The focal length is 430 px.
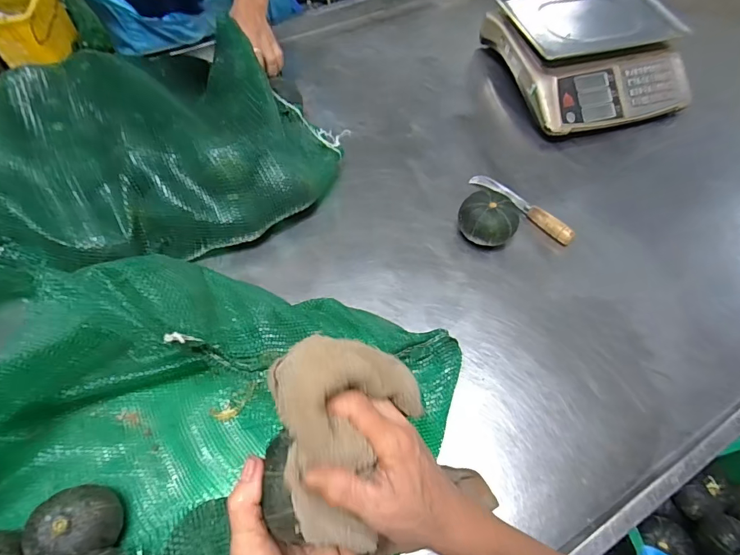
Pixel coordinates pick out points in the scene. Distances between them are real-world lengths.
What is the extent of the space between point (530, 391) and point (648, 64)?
0.696m

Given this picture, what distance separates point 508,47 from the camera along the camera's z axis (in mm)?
846

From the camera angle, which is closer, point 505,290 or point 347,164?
point 505,290

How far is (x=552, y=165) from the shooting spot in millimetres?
773

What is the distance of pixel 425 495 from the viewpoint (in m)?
0.273

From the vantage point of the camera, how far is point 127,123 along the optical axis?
2.150 ft

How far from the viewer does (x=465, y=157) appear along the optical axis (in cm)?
79.7

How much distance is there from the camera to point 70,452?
0.540 m

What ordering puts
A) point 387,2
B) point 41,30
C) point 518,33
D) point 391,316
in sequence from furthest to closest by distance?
point 41,30, point 387,2, point 518,33, point 391,316

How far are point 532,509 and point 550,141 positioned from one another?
64.9cm

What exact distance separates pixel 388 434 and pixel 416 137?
665 mm

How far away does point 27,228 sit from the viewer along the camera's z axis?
1.900 feet

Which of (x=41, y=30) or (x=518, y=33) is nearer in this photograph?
(x=518, y=33)

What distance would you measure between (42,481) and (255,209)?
42.2 centimetres

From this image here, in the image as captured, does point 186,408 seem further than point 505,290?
No

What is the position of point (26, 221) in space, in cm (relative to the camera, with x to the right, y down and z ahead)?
(-42.6, -6.8, 57.5)

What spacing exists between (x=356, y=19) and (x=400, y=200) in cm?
53.0

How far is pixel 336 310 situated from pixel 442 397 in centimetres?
17.3

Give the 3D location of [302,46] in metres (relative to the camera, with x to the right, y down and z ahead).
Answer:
(-0.139, -0.494, 0.947)

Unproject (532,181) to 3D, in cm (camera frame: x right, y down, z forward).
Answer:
(29.5, -17.3, 75.3)

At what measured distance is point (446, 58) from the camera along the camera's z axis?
0.917 metres

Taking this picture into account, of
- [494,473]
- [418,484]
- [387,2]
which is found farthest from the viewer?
[387,2]

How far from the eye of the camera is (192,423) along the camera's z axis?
0.553m
